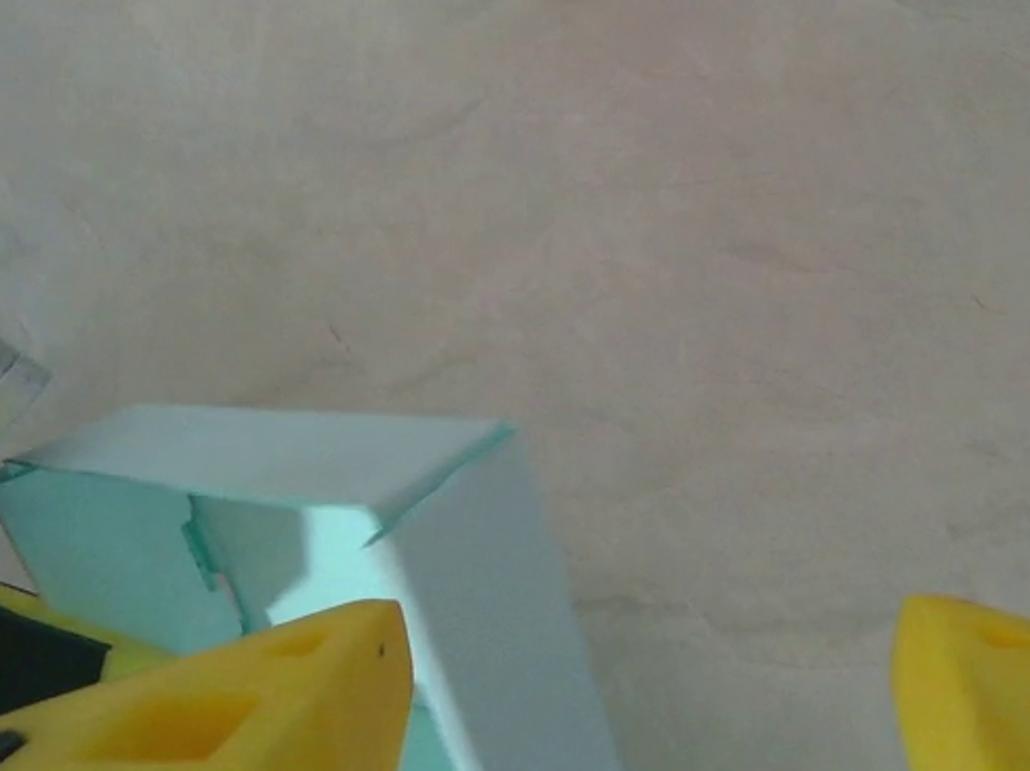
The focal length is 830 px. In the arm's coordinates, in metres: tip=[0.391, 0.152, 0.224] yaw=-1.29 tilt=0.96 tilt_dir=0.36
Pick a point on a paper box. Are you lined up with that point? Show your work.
Paper box: pixel (186, 528)
Where the gripper would land if lowered vertically: (726, 729)
Offset right in the image ≈ -0.155 m
Offset up in the image ≈ 0.053 m
Image right, in the arm's axes = (cos(yaw), sin(yaw)) = (cos(-1.29), sin(-1.29)) = (0.277, -0.961)
Image up, in the arm's axes = (-sin(yaw), cos(yaw)) = (0.961, 0.277)
Move = offset right × image right + offset up × image up = -0.155 × (0.277, -0.961) + 0.053 × (0.961, 0.277) = (0.008, 0.164) m
Target = tip + move = (0.391, 0.152) + (0.008, 0.164) = (0.399, 0.316) m
Length of the move = √(0.008² + 0.164²) = 0.164 m
Lined up (within 0.02 m)? 0.164 ≥ 0.02, so no
